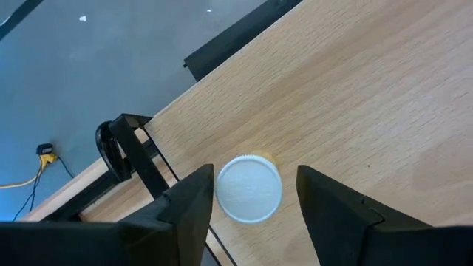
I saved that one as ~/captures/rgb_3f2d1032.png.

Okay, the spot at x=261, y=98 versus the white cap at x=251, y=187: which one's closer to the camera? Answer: white cap at x=251, y=187
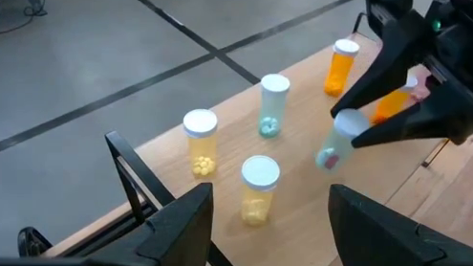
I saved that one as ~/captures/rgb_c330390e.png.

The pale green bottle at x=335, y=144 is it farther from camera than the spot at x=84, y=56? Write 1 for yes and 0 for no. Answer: 0
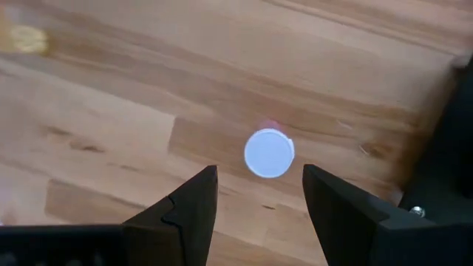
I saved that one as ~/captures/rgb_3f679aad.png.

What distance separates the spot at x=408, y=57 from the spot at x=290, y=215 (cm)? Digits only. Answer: 14.8
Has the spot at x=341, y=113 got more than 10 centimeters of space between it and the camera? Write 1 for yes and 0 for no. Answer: 1
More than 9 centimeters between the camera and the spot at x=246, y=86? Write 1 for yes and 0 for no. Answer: 1
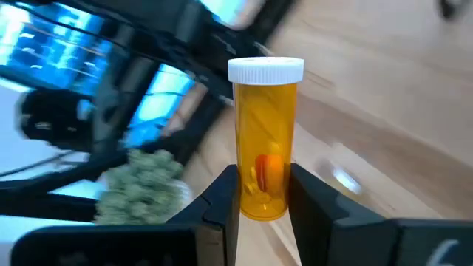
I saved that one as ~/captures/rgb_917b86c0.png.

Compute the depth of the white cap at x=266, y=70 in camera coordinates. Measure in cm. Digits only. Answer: 7.8
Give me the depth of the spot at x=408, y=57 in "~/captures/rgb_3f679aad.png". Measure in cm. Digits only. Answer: 16.7
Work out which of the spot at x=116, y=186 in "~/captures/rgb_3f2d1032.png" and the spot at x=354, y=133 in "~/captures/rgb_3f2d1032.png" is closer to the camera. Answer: spot at x=354, y=133 in "~/captures/rgb_3f2d1032.png"
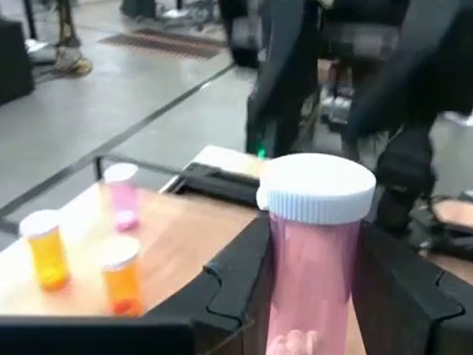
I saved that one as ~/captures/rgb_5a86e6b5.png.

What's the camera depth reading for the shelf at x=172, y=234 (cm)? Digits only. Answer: 41.0
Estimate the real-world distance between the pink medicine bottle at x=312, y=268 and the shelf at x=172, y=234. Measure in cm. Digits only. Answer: 32.7
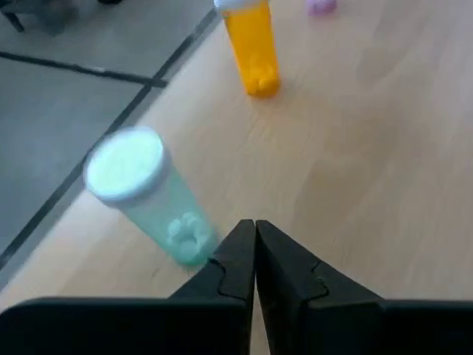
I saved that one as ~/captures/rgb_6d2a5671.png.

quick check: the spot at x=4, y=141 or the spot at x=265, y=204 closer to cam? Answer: spot at x=265, y=204
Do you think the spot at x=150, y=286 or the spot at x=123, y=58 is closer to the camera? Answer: spot at x=150, y=286
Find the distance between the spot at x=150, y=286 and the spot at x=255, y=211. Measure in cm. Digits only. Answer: 5.7
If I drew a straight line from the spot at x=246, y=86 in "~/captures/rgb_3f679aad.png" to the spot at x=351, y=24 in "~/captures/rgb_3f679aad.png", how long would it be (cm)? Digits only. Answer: 8.6
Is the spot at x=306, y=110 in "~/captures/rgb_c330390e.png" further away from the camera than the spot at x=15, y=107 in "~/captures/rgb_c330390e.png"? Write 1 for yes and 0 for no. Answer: 0
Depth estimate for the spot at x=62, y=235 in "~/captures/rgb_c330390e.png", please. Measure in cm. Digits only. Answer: 129.3
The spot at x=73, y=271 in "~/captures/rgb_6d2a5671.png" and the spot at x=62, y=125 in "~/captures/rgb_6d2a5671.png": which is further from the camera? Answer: spot at x=62, y=125 in "~/captures/rgb_6d2a5671.png"
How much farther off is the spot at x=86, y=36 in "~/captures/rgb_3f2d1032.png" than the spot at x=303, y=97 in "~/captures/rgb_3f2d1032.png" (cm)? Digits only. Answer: 83.2
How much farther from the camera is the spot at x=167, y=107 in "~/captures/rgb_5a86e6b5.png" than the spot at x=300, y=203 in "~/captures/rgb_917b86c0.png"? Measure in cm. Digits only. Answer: 315.0
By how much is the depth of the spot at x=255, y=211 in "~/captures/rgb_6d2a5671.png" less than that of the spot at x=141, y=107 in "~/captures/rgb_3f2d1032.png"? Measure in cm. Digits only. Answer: 80.7
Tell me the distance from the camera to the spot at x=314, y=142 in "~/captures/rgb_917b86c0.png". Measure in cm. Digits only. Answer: 29.2
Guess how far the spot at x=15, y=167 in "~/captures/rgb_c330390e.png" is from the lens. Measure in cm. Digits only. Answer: 151.6
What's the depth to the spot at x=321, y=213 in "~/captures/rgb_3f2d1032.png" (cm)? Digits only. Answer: 8.2
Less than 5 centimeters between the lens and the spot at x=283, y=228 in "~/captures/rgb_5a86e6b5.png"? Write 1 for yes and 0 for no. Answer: 0
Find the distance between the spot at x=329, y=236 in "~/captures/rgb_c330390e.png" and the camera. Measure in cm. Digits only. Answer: 24.6
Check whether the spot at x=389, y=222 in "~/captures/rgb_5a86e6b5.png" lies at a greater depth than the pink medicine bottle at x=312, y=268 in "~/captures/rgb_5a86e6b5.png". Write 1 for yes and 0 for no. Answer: 1
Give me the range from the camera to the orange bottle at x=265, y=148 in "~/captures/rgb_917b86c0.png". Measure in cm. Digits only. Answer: 8.9
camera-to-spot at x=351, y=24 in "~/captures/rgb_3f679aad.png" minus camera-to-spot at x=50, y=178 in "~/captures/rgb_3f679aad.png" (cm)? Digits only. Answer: -5.0
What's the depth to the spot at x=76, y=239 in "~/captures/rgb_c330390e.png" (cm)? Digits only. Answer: 37.6
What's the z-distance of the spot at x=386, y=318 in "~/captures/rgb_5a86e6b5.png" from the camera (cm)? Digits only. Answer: 7.6
